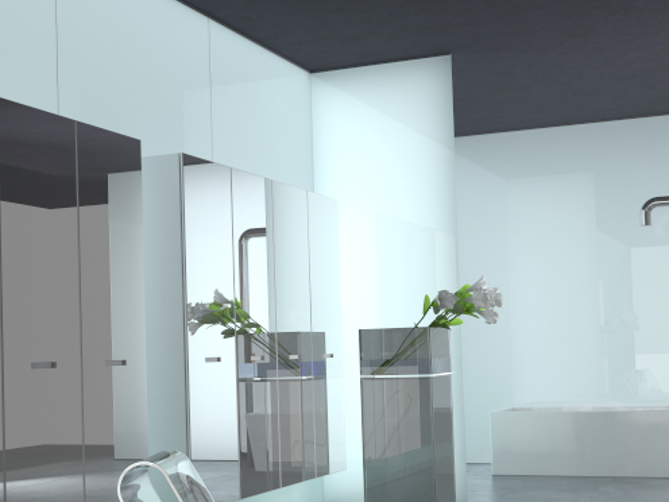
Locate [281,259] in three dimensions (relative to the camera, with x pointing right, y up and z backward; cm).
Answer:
(-39, -6, -872)

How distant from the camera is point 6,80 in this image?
634cm

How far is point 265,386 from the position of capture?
327 inches

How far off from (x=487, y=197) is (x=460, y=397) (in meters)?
4.43

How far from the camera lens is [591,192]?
1351 centimetres

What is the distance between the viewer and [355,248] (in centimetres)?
1035

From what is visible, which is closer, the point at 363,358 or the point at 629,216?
the point at 363,358

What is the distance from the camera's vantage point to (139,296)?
6.75 metres

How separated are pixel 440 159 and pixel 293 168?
1.23 meters

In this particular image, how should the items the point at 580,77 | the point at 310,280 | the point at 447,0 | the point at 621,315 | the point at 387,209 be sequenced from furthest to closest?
the point at 621,315 > the point at 580,77 > the point at 387,209 > the point at 310,280 > the point at 447,0

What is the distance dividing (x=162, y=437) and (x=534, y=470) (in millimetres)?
6024

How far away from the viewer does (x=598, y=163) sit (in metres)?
13.5

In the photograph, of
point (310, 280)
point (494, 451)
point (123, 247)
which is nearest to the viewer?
point (123, 247)

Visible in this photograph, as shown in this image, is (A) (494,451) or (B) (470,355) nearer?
(A) (494,451)

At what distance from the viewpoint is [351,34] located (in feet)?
31.0

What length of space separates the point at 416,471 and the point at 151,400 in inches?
106

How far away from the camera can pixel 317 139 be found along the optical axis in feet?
34.6

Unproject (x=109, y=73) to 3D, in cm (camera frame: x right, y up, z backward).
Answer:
(-139, 110, -738)

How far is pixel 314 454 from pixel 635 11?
4.10m

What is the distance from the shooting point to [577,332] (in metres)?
13.4

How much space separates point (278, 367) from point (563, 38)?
3.63 meters

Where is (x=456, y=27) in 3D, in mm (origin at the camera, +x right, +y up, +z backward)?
(932, 1716, -9401)

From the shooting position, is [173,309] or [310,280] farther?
[310,280]
